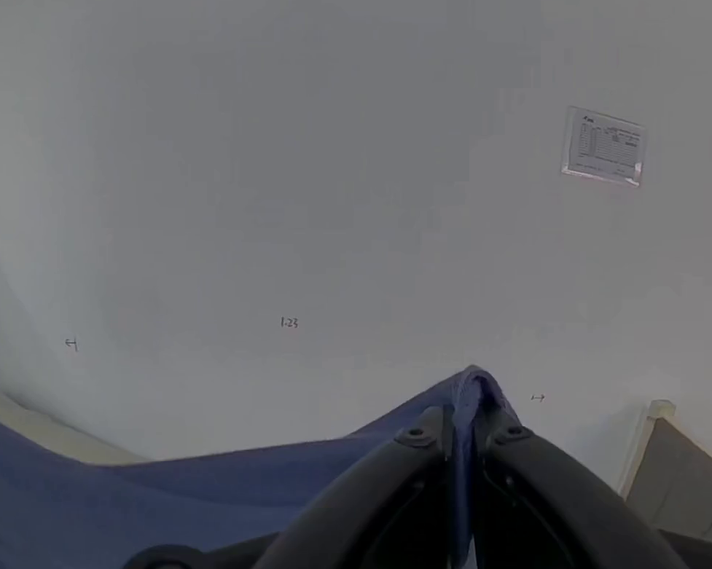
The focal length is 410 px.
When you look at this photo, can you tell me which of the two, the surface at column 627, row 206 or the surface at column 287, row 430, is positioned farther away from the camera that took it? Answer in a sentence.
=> Between the surface at column 627, row 206 and the surface at column 287, row 430, the object deeper in the scene is the surface at column 287, row 430.
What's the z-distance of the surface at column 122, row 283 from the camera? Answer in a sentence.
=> In camera coordinates, the surface at column 122, row 283 has a depth of 96.7cm.
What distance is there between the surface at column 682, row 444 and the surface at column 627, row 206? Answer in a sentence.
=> Going straight from the surface at column 682, row 444 to the surface at column 627, row 206 covers 60.3cm.
